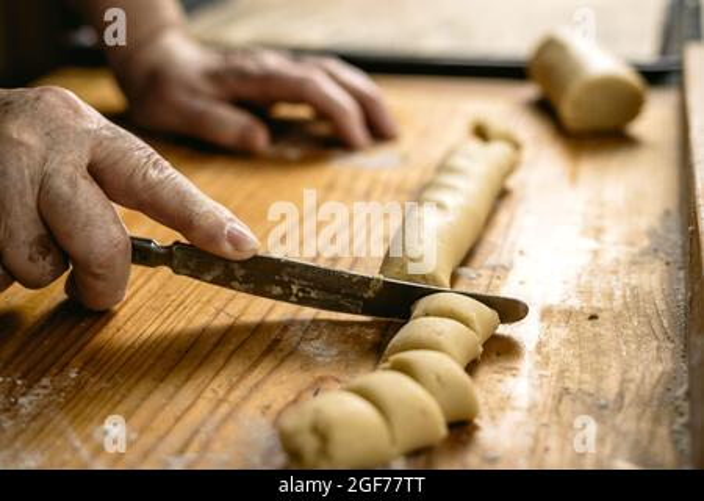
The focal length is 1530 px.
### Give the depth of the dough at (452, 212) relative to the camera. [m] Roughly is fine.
0.72 m.

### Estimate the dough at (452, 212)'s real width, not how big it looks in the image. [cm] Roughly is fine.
3 cm.

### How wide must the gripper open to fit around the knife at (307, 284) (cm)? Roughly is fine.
2 cm.

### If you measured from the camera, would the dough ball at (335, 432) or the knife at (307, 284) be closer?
The dough ball.

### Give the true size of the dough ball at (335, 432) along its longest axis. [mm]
40 mm.

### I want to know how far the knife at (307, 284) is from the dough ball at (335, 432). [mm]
109 mm.

